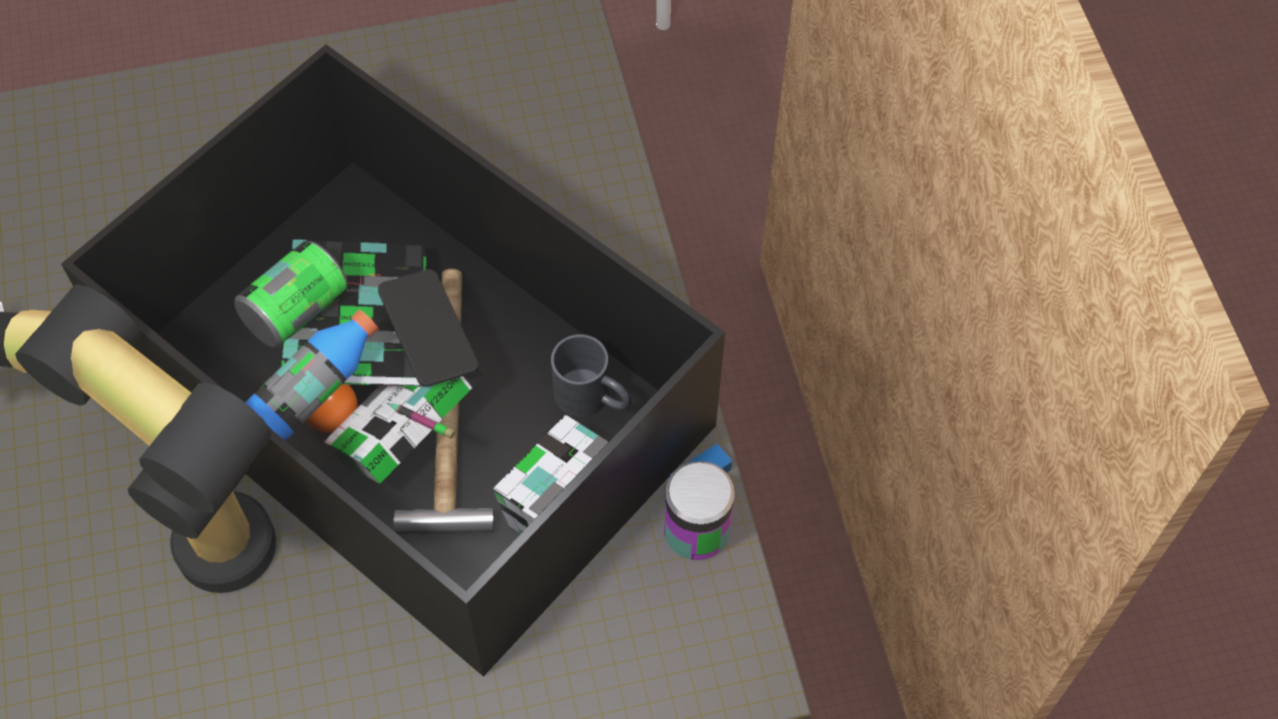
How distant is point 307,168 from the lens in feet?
6.82

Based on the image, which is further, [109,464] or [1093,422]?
[109,464]

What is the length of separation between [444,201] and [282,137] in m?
0.20

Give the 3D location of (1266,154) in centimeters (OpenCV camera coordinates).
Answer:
(118.6, -38.8, 318.3)

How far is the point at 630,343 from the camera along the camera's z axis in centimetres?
195.2

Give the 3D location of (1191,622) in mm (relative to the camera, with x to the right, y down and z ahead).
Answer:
(895, 426, 2727)

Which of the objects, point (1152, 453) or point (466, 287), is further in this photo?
point (466, 287)

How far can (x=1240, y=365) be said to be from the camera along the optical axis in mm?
1334

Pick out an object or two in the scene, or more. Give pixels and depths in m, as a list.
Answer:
- pen [423, 420]: 1.855 m

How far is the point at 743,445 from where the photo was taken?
2.88 m

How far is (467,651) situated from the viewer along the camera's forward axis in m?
1.79

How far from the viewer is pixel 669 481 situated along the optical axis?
1820mm

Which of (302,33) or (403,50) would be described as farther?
(302,33)

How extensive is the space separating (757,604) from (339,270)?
60.1cm

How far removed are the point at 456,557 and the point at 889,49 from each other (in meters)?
0.80

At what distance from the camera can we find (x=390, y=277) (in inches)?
78.45

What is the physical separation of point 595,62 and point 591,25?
6.4 cm

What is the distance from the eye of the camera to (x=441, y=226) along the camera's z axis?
209.8 centimetres
